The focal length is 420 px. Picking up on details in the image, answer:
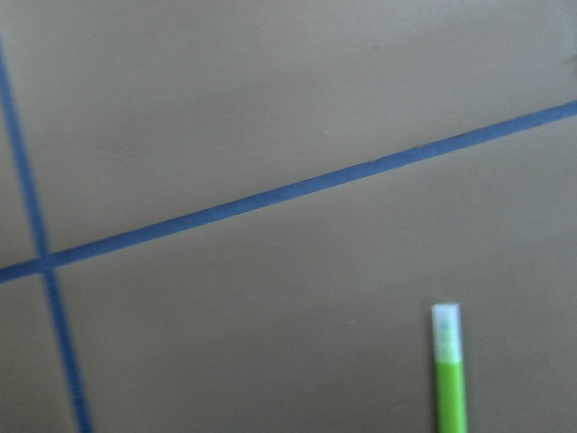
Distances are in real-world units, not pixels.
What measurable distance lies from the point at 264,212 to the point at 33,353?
0.642ft

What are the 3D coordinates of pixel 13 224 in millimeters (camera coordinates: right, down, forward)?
(-202, 4, 308)

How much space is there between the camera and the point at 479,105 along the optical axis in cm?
31.0

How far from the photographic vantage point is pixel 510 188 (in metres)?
0.307

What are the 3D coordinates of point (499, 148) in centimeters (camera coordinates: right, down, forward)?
(15.4, -5.2, 30.8)

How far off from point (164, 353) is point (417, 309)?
18.6cm

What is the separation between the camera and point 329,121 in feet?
1.018

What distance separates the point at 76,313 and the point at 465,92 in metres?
0.328

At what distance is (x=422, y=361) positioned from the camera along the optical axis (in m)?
0.301

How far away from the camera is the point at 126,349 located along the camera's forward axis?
0.993 feet

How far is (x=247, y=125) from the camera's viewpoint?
1.018ft

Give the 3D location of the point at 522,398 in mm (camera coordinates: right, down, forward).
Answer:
(168, 129, 300)

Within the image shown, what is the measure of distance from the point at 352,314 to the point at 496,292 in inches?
4.16

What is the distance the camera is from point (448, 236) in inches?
12.03

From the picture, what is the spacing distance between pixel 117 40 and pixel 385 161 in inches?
8.66

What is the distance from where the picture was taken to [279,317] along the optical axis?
0.996 feet

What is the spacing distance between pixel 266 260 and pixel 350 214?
0.229 feet

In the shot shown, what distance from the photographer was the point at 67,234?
0.307m
